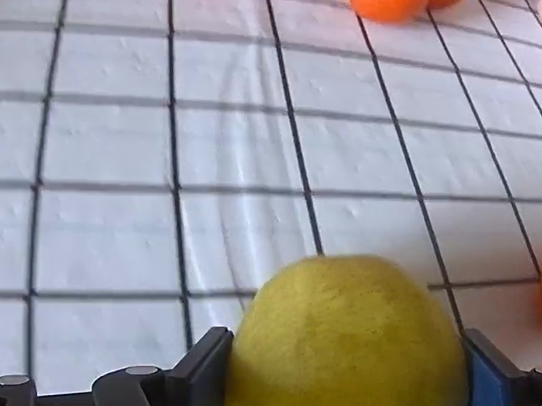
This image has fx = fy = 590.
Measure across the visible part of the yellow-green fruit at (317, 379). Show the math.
Physical size ≈ 4.9 cm
Edge pixels: (227, 379), (466, 379)
Size in the image = 466 - 227 = 239 px
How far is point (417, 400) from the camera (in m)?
0.109
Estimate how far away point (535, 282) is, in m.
0.231
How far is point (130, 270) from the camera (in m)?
0.172
